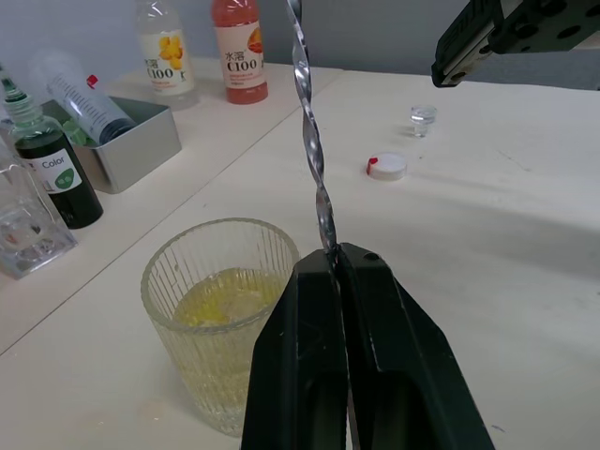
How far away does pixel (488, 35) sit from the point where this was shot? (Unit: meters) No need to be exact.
Roughly 0.13 m.

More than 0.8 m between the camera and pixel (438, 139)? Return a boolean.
False

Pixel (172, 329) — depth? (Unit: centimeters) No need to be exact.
Somewhere near 14 cm.

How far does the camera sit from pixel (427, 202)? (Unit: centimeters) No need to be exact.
It's roughly 33 cm from the lens.

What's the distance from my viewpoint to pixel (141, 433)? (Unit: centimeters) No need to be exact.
Roughly 20 cm.

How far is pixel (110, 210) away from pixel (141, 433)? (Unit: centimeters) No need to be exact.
It's about 23 cm.

